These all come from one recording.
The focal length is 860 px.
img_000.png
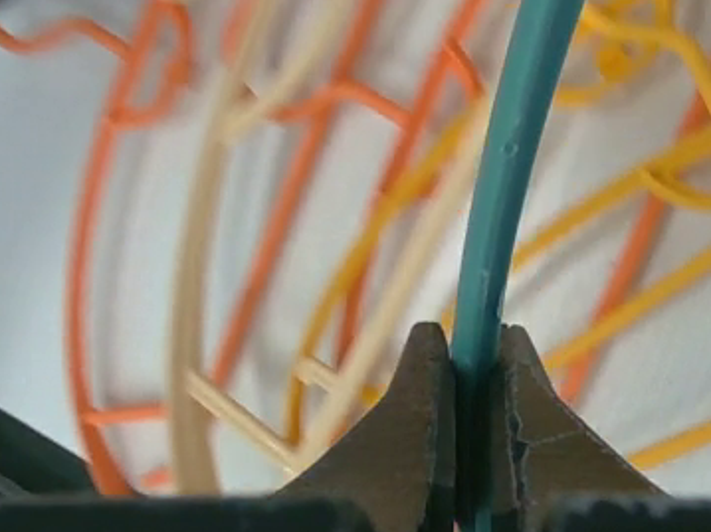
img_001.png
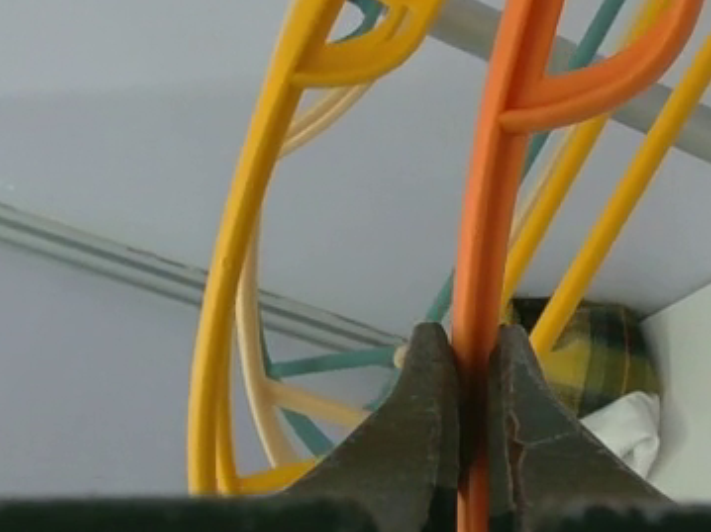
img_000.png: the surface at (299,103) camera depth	0.353 m
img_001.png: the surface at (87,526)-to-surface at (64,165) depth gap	0.829 m
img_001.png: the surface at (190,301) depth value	0.995 m
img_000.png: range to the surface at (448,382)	0.112 m
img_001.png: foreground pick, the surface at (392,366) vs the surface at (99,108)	the surface at (99,108)
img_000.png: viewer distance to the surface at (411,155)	0.323 m
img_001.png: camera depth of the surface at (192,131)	0.768 m
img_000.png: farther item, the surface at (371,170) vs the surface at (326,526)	the surface at (371,170)
